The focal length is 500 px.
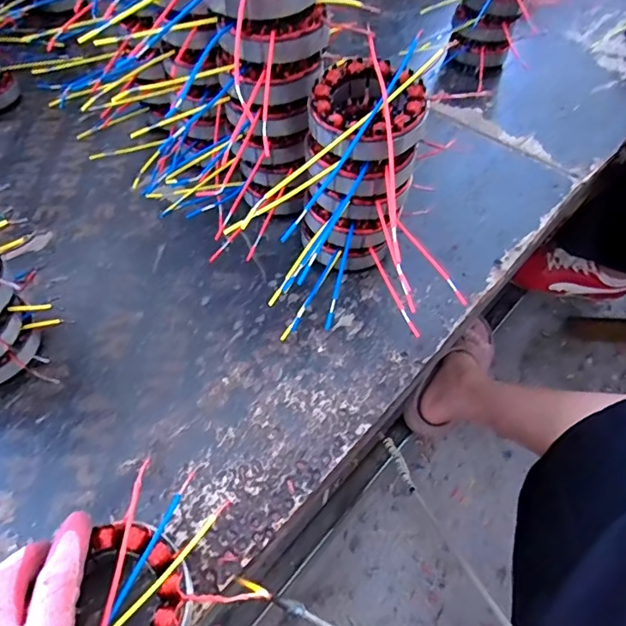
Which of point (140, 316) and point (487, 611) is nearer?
point (140, 316)

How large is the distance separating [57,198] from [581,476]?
62.9 centimetres

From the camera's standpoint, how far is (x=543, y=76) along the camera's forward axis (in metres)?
0.69

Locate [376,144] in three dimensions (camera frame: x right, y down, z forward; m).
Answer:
(0.045, -0.118, 0.349)

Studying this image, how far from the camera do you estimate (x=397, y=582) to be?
2.682 feet

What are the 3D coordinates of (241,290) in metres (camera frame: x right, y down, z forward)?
(-0.066, -0.021, 0.455)

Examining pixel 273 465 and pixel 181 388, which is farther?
pixel 181 388

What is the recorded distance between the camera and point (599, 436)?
20.71 inches

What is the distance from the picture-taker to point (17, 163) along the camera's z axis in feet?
1.84

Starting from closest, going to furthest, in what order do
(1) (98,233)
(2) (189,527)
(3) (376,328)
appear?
(2) (189,527), (3) (376,328), (1) (98,233)

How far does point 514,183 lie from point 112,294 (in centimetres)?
44.0

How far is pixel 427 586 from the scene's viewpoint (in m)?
0.81

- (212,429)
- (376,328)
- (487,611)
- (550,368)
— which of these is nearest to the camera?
(212,429)

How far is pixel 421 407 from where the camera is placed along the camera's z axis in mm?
769

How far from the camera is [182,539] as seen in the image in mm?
325

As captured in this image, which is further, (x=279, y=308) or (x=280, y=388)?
(x=279, y=308)

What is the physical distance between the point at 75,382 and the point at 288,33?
31.1 centimetres

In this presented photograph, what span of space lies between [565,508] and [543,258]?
530mm

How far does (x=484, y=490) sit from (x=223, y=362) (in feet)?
2.23

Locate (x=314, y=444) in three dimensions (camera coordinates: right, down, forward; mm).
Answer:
(1, 97, 367)

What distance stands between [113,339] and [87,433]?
84 mm

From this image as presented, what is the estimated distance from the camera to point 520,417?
63.7 cm

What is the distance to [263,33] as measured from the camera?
361mm
